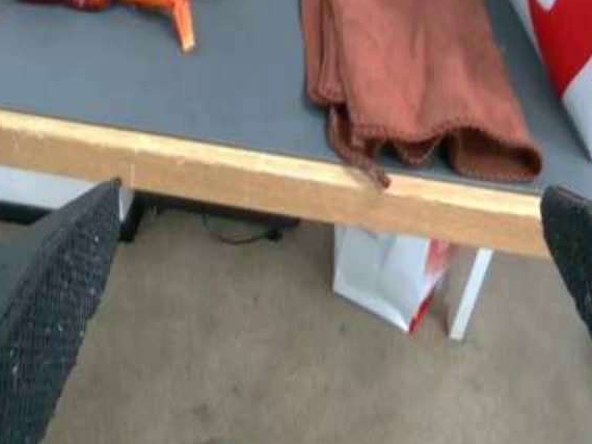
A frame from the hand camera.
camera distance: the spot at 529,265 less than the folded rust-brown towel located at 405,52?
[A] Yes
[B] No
B
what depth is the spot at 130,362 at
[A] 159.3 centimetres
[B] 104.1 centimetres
B
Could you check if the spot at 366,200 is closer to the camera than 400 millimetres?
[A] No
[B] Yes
B
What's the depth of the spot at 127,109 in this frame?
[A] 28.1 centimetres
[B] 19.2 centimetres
A
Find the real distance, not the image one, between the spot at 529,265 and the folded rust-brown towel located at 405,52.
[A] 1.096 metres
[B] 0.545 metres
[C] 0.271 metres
A
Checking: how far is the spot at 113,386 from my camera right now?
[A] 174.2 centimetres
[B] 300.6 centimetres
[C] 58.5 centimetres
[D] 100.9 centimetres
D
